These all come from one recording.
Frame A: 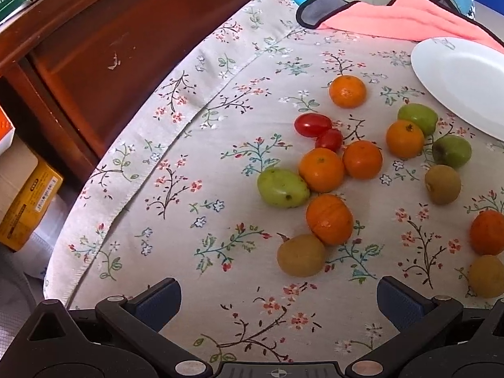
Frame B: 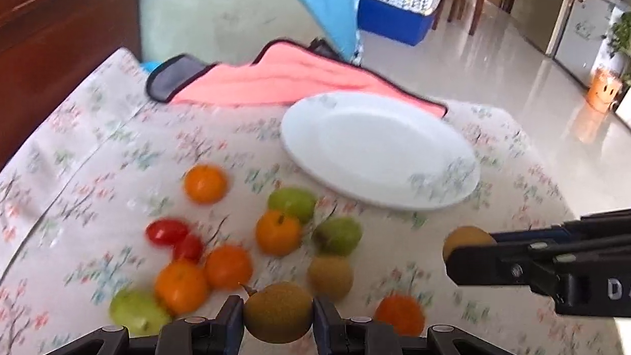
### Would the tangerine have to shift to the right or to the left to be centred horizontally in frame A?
left

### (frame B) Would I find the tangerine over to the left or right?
left

